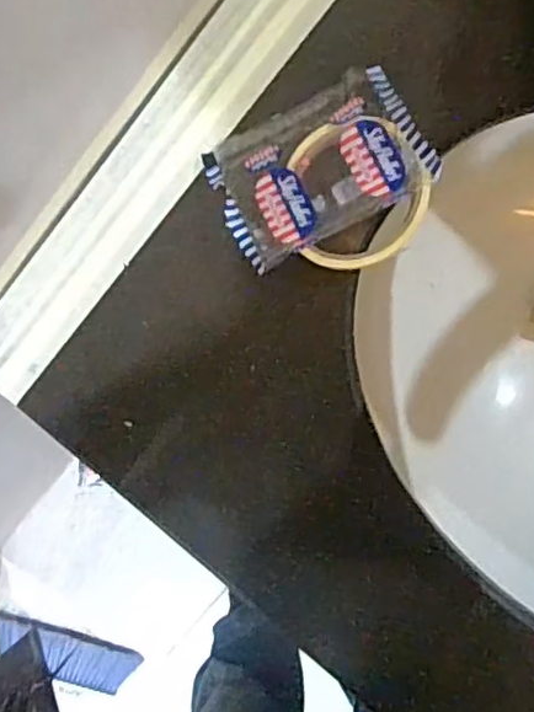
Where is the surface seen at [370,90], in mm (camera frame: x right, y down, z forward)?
(65, -167, 451)

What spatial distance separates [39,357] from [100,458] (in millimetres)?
84

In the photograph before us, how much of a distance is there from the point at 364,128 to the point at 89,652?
1.234m

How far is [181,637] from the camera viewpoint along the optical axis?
53.59 inches

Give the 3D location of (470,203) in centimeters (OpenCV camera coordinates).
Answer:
(17.2, -12.9, 61.0)

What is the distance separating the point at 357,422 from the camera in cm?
48.8

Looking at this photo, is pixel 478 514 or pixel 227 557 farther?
pixel 478 514

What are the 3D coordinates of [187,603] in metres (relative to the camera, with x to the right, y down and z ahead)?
(-0.156, 0.484, 1.366)

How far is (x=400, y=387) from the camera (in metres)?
0.607

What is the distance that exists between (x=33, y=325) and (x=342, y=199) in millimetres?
228

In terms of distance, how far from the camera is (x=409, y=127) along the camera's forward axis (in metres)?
0.432

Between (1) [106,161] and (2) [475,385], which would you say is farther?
(2) [475,385]

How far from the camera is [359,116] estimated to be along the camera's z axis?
1.431 ft

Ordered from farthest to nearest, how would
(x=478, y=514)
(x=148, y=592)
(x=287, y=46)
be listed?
(x=148, y=592) → (x=478, y=514) → (x=287, y=46)

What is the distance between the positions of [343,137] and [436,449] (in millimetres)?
293

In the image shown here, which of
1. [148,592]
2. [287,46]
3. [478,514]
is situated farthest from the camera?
[148,592]

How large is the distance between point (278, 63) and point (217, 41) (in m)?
0.042

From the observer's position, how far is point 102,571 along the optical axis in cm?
137.9

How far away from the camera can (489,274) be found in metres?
0.630

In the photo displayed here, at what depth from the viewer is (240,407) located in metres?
0.491

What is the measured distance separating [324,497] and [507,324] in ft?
0.853

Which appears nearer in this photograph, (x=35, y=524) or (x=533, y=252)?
(x=533, y=252)

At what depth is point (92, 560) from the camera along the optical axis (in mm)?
1382
